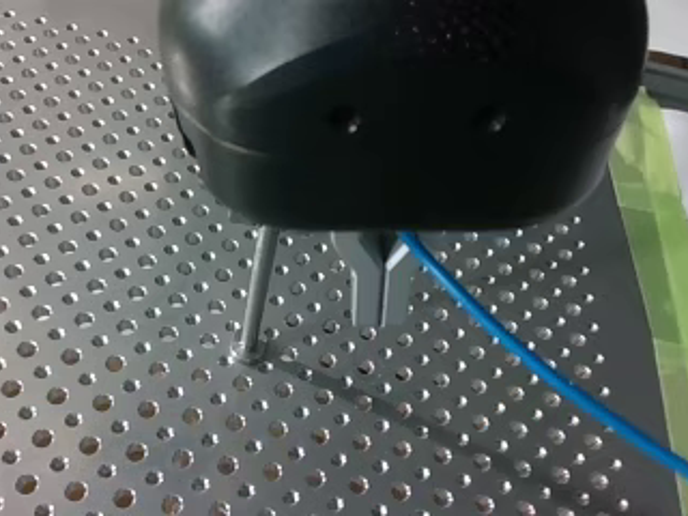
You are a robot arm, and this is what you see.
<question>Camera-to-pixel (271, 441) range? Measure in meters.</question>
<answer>Around 0.301 m</answer>
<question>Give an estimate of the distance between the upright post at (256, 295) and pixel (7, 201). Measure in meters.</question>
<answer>Around 0.165 m</answer>
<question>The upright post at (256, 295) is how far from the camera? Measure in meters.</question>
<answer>Around 0.281 m</answer>
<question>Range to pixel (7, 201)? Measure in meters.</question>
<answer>Around 0.349 m</answer>
